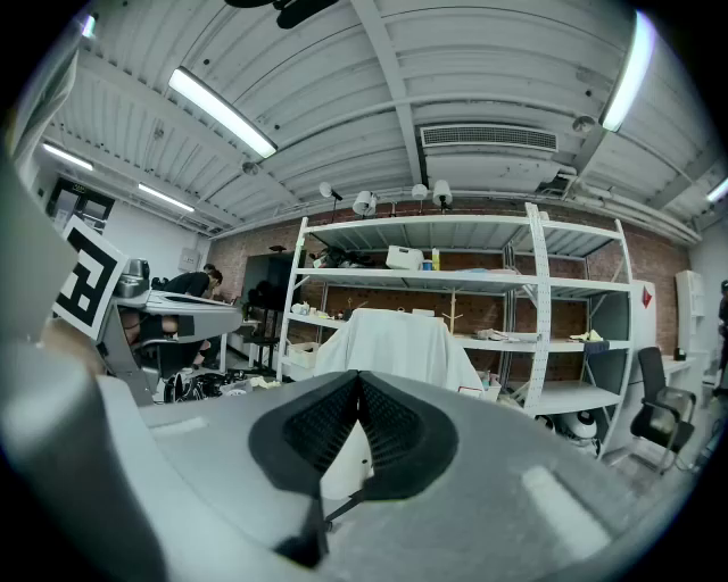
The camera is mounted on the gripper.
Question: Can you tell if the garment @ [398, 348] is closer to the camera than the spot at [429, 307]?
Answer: yes

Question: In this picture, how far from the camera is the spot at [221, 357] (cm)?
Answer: I'd say 181.7 cm.

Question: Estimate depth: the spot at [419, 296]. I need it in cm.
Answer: It's roughly 167.5 cm from the lens.

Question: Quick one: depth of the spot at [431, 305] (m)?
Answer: 1.615 m from the camera.

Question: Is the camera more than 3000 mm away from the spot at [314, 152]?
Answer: no

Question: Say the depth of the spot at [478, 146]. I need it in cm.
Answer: About 104.6 cm.

